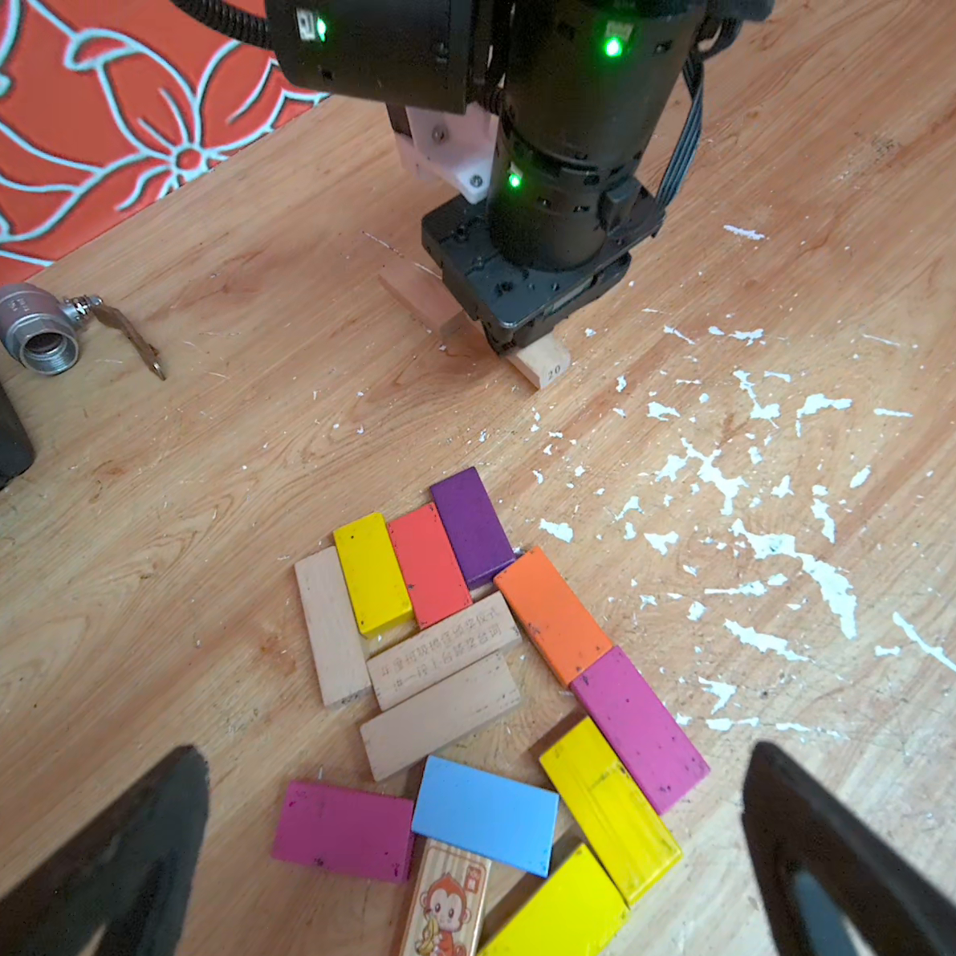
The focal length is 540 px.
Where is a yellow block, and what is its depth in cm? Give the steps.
Pixel: (637, 851)
Edge pixels: (582, 830), (640, 790)
Span in the image = √((640 − 582)² + (830 − 790)²) = 70 px
Actual span ≈ 2.9 cm
Distance from the camera = focal length × actual span / span in the image = 540 × 2.9 / 70 = 22.4 cm
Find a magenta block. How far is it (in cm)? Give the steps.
Pixel: (665, 764)
Edge pixels: (613, 749), (666, 710)
Span in the image = √((666 − 613)² + (749 − 710)²) = 66 px
Actual span ≈ 2.9 cm
Distance from the camera = focal length × actual span / span in the image = 540 × 2.9 / 66 = 23.7 cm
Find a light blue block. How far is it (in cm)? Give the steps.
Pixel: (488, 814)
Edge pixels: (419, 795), (553, 836)
Span in the image = √((553 − 419)² + (836 − 795)²) = 140 px
Actual span ≈ 5.9 cm
Distance from the camera = focal length × actual span / span in the image = 540 × 5.9 / 140 = 22.8 cm
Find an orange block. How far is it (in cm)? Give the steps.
Pixel: (568, 636)
Edge pixels: (528, 633), (576, 597)
Span in the image = √((576 − 528)² + (633 − 597)²) = 60 px
Actual span ≈ 3.0 cm
Distance from the camera = focal length × actual span / span in the image = 540 × 3.0 / 60 = 27.0 cm
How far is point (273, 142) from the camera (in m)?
0.52
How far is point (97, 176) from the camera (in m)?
0.47
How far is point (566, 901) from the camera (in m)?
0.22
